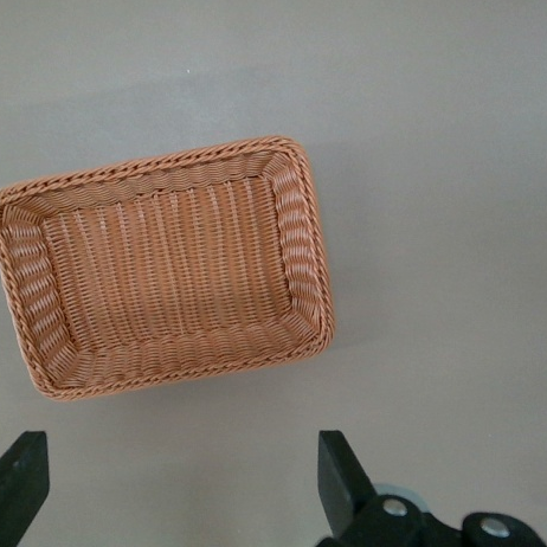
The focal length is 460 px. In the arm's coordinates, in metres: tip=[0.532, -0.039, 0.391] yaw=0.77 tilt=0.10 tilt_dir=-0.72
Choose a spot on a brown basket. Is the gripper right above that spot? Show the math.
Brown basket: at (171, 268)
Going straight down, the gripper lands at: (201, 261)
Error right in the picture: about -0.037 m
Error up in the picture: about -0.008 m
Picture right, in the arm's axes = (cos(yaw), sin(yaw)) = (cos(0.77), sin(0.77)) = (0.718, 0.696)
Picture up, in the arm's axes = (-sin(yaw), cos(yaw)) = (-0.696, 0.718)
Move = error right * picture right + error up * picture up = -0.037 * (0.718, 0.696) + (-0.008) * (-0.696, 0.718) = (-0.021, -0.031) m
Goal = tip + move = (0.532, -0.039) + (-0.021, -0.031) = (0.511, -0.070) m
Distance to move = sqrt((-0.021)^2 + (-0.031)^2) = 0.037 m
Lined up (within 0.02 m)? 0.037 >= 0.02, so no
